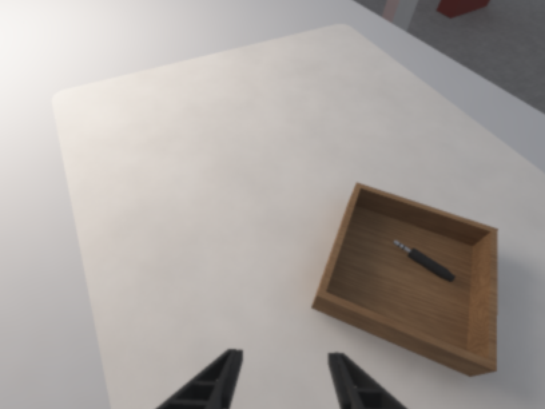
What is the distance between the camera and pixel 315,154? Tell me briefly.
About 31.2 centimetres from the camera.
Tell which is farther away: pixel 525,126 or the plug located at 426,262. Tell me briefly.
Farther: pixel 525,126
how far away is pixel 237,55 from the camera in this shot
Answer in a sentence.
Pixel 237,55 sits about 41.1 centimetres away.
Determine the distance from the plug located at 426,262 to the tray located at 413,285. Answer in a sentence.
I get 2.0 centimetres.
which one is more distant the tray located at 413,285 or pixel 152,365
Answer in a sentence.
The tray located at 413,285 is the more distant one.
